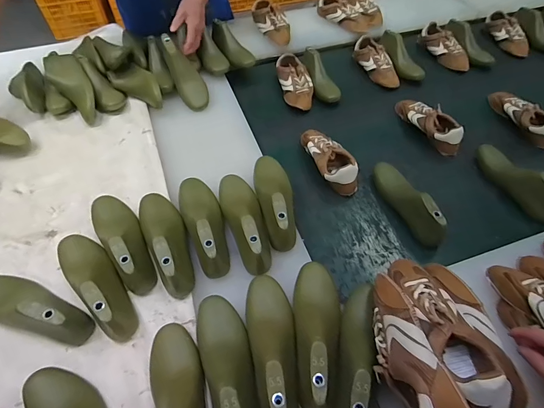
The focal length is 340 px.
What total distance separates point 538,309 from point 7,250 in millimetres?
944

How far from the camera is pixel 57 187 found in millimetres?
759

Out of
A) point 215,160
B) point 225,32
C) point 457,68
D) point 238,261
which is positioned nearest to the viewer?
point 238,261

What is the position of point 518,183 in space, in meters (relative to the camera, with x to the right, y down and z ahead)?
(0.618, -0.051, 0.830)

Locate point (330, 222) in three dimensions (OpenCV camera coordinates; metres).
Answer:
(0.128, 0.041, 0.737)

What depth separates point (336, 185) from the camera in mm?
775

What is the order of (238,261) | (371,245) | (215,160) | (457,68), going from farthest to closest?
(457,68) → (215,160) → (371,245) → (238,261)

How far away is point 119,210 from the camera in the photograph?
675 mm

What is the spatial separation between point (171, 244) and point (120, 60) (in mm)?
567

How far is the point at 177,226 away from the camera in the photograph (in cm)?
63.4

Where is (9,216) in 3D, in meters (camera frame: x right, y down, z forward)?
(-0.552, 0.026, 0.716)

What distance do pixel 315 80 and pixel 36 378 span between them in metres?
0.939

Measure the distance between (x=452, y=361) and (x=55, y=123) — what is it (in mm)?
1017

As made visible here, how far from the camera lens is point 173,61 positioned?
875 mm

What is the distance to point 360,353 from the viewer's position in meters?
0.479

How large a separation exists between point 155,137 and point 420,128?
0.682 m

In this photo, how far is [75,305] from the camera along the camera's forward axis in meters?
0.583

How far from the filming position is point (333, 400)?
0.480m

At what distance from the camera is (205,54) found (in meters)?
1.020

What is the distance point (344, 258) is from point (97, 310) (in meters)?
0.454

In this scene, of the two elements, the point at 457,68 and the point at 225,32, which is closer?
the point at 225,32

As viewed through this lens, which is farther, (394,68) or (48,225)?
(394,68)

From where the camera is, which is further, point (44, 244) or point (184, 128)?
point (184, 128)
